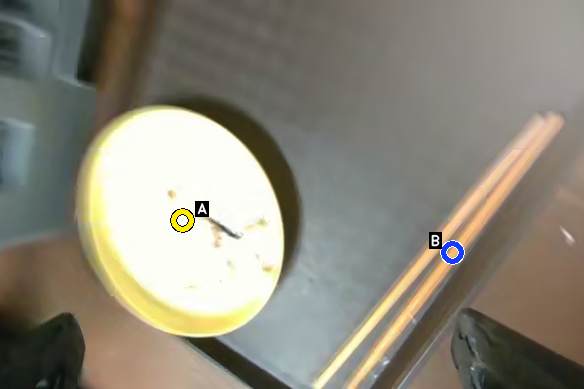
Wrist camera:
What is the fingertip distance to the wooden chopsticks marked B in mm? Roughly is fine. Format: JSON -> {"estimate_mm": 194}
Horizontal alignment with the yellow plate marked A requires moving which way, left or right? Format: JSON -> {"estimate": "left"}
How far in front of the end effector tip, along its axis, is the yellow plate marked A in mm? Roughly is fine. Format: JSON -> {"estimate_mm": 210}
